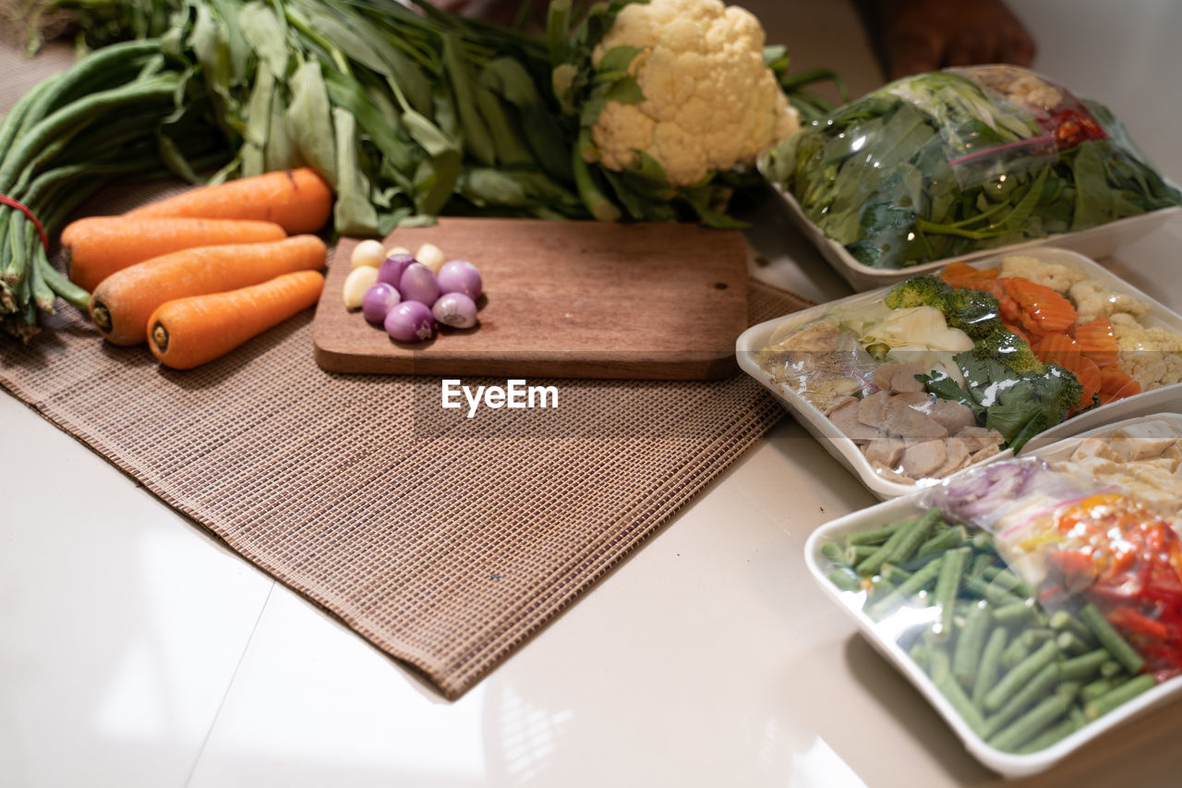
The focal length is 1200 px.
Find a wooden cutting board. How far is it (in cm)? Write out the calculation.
Location: (564, 303)
Edges: (316, 317), (745, 292)
Apparent size = √((745 − 316)² + (317 − 292)²) = 430 px
Physical size ≈ 26.0 cm
Distance from the camera = focal length × physical size / apparent size = 1200 × 26.0 / 430 = 72.6 cm
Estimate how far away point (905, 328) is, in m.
0.653
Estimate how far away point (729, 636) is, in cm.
58.7
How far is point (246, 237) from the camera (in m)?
0.763
